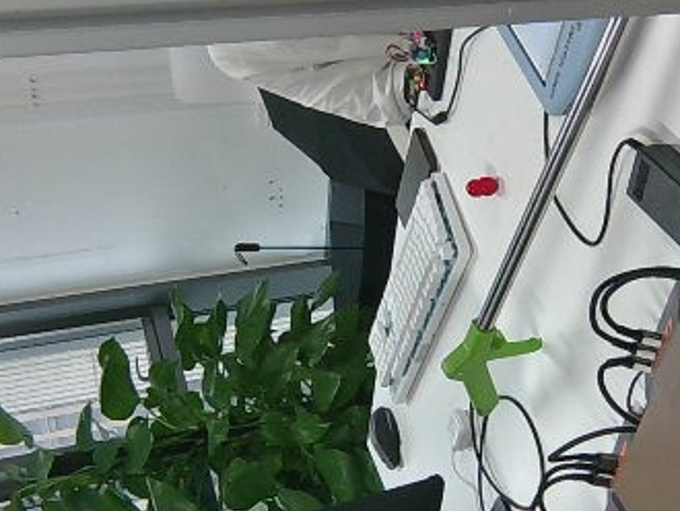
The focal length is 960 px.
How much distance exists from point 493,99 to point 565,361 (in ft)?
0.98

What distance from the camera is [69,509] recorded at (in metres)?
2.87

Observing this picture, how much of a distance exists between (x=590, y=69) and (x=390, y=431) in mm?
935

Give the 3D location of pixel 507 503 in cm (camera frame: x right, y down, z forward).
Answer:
(20.6, 30.6, 115.7)

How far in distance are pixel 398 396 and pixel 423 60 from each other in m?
0.55

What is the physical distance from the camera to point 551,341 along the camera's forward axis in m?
1.00

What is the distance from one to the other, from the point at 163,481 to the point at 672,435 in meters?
2.40

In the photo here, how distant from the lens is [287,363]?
9.735ft

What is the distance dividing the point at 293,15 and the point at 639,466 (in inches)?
19.70

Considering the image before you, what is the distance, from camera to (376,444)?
1645mm

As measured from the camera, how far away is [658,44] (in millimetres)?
760

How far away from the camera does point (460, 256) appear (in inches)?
46.02

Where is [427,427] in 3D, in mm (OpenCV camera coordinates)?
(131, 257, 1417)

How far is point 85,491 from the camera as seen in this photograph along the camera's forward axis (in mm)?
2892

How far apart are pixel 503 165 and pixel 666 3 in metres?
0.62

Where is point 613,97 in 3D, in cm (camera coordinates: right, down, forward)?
(23.8, -13.8, 83.1)

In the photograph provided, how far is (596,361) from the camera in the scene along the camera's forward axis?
0.92m

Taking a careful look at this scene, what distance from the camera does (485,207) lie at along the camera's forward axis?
3.655 feet
